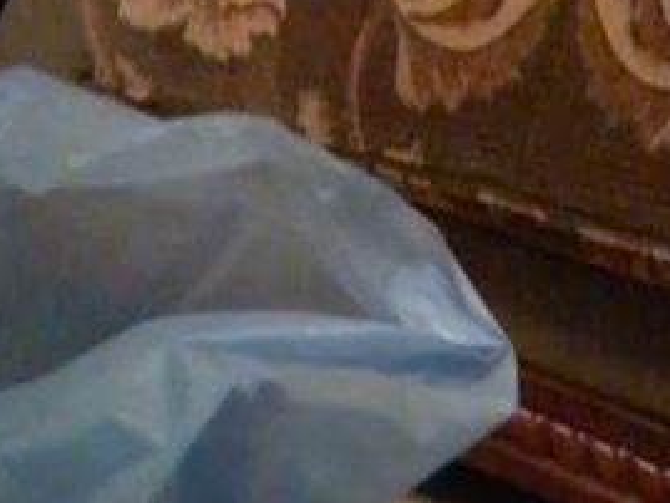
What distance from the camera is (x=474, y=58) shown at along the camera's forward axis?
0.634 meters

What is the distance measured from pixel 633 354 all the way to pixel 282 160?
496 mm

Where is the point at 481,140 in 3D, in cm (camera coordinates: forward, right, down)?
(62.9, 11.4, -6.4)

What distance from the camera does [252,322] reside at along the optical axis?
0.208 m

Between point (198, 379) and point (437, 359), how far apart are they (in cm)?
6.7

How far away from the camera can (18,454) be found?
18.3cm

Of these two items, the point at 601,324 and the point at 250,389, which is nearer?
the point at 250,389

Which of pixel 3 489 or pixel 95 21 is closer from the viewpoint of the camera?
pixel 3 489

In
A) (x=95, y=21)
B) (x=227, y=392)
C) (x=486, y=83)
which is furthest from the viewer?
(x=95, y=21)

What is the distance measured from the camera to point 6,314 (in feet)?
0.942

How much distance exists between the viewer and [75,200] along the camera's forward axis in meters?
0.277

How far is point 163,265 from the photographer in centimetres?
27.5

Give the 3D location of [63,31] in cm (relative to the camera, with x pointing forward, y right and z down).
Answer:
(92.0, -27.1, -16.5)

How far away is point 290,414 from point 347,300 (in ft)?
0.187

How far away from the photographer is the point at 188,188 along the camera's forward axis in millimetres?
273

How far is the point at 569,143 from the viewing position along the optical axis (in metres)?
0.596

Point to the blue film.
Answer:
[173,337]

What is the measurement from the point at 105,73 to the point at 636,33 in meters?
0.483
